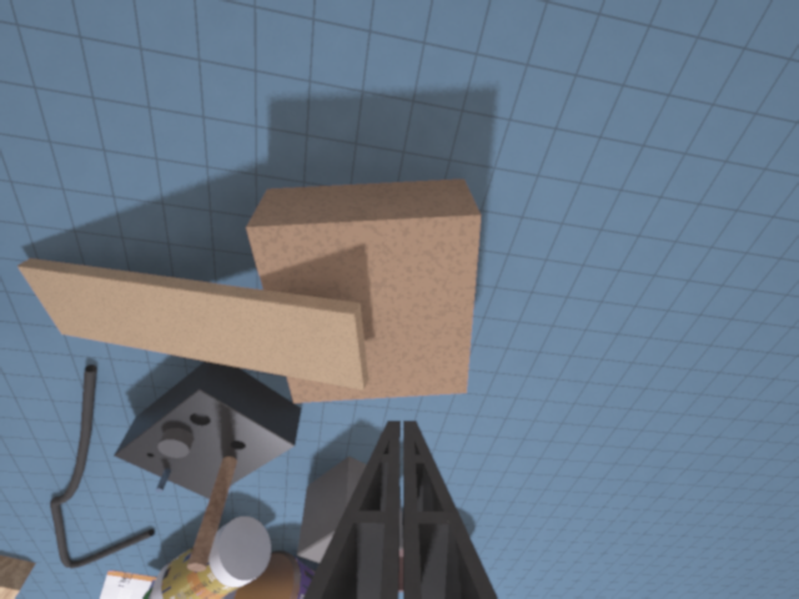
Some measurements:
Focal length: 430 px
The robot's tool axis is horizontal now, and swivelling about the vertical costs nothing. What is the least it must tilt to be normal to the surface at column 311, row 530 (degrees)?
0
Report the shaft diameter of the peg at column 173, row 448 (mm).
18
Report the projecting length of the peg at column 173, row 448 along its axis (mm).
9
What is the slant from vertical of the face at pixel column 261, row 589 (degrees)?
0
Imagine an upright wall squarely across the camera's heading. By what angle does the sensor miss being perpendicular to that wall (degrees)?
36
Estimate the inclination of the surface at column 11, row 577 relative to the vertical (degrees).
0
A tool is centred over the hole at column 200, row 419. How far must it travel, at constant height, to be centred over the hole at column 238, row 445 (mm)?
32
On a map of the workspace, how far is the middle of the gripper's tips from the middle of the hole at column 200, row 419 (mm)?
162
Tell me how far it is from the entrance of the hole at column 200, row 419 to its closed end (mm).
5
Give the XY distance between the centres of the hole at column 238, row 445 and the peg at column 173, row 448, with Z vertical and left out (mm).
37
